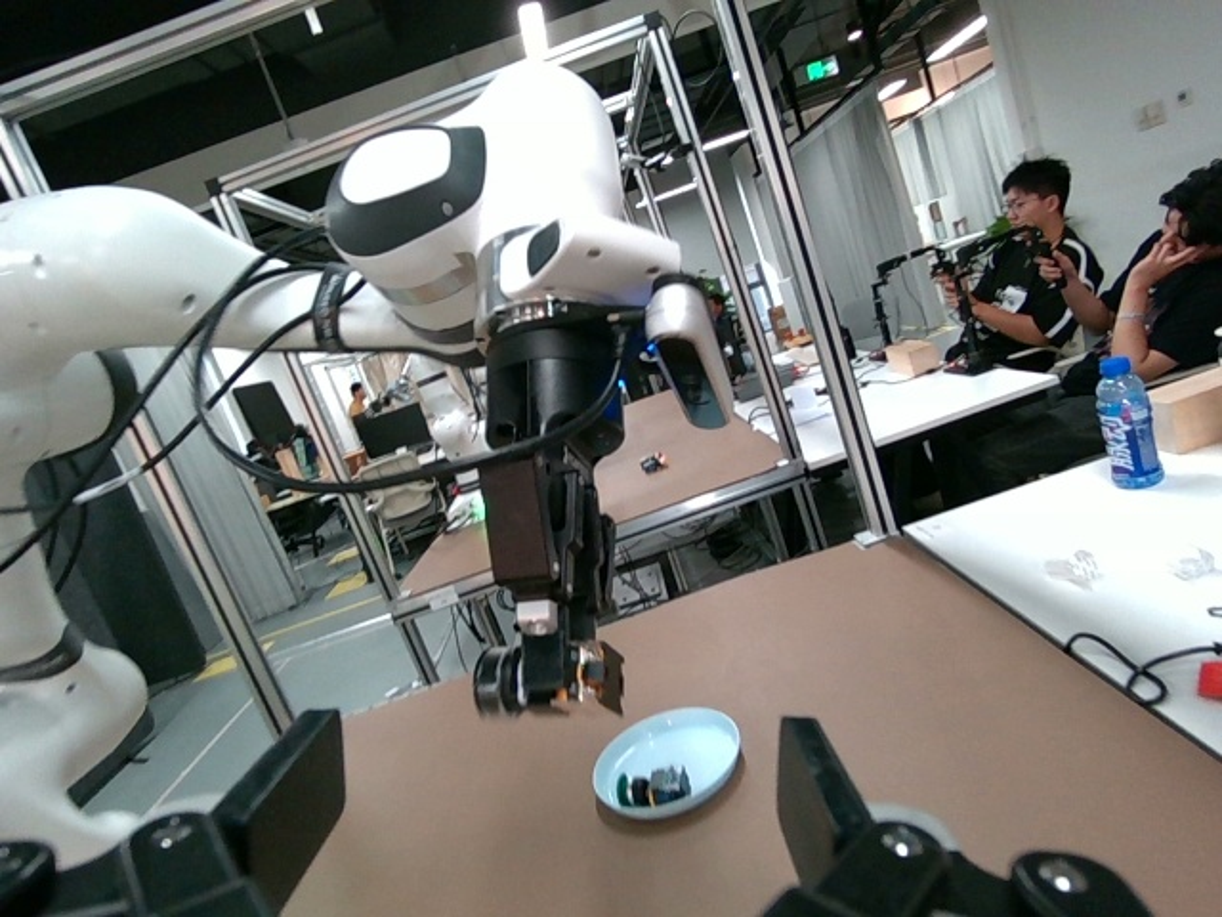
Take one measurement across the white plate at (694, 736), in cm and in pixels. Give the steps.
True size ≈ 18.1 cm
Opposite edges: (593, 789), (740, 740)
Size in pixels = √((740 - 593)² + (789 - 740)²) = 155 px
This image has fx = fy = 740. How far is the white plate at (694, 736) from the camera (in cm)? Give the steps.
Distance from the camera = focal length · true size / size in pixels = 740 · 18.1 / 155 = 86.4 cm
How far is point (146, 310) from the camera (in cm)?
47.4
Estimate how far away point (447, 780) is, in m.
1.034
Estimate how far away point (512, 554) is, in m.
0.365
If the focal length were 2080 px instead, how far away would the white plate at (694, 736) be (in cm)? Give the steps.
Distance from the camera = focal length · true size / size in pixels = 2080 · 18.1 / 155 = 242.9 cm
